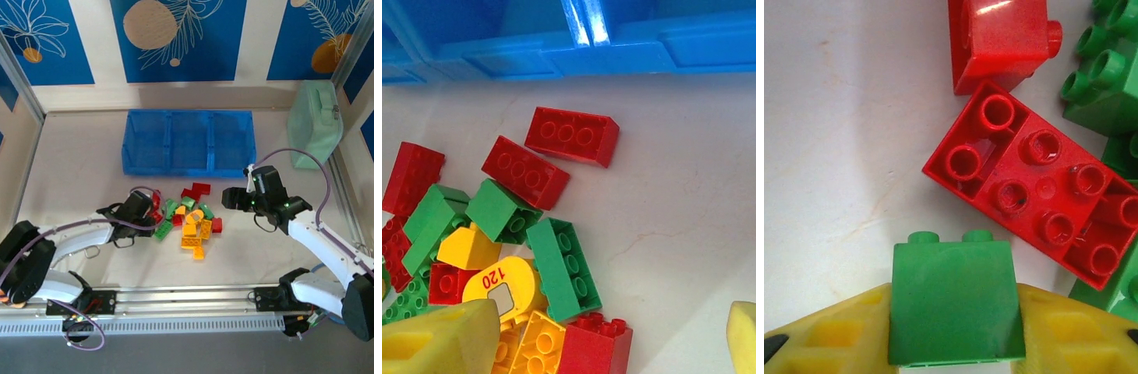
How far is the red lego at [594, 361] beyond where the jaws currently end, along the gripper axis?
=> 5.3 centimeters
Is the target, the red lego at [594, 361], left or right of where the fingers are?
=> left
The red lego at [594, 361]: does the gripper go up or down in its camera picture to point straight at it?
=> down
